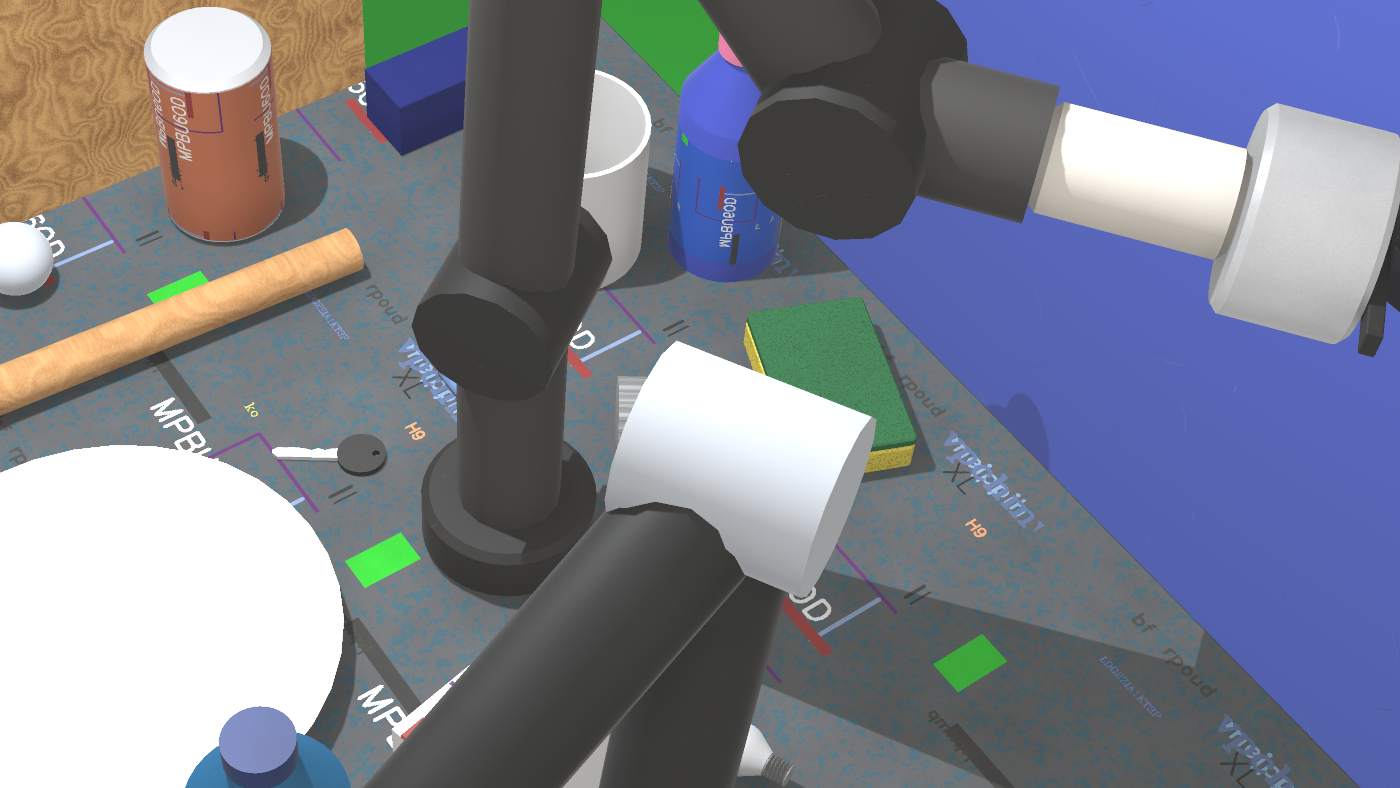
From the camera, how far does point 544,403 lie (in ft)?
3.407

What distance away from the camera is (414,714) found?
0.830 m

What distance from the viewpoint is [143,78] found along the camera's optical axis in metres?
1.658

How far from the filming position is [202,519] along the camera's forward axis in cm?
112.4

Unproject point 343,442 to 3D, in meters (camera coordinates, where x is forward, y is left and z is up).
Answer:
(1.171, 0.186, -0.025)

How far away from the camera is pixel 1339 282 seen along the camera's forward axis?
2.543ft

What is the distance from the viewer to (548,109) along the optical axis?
0.886 meters

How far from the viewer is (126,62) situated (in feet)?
5.372

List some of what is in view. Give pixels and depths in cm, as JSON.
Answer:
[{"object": "bottle", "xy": [712, 180], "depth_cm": 120.9}, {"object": "ball", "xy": [23, 258], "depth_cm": 119.4}]

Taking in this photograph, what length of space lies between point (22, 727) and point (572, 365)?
34.6cm

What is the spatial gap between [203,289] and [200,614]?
19.5 cm

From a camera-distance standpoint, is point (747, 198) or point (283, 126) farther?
point (283, 126)

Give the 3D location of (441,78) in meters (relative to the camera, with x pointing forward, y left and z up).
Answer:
(1.297, 0.149, 0.182)

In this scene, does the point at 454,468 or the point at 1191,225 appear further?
the point at 454,468

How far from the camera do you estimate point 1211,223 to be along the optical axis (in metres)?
0.795

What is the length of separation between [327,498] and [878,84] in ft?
1.550

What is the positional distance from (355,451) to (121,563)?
0.435 feet
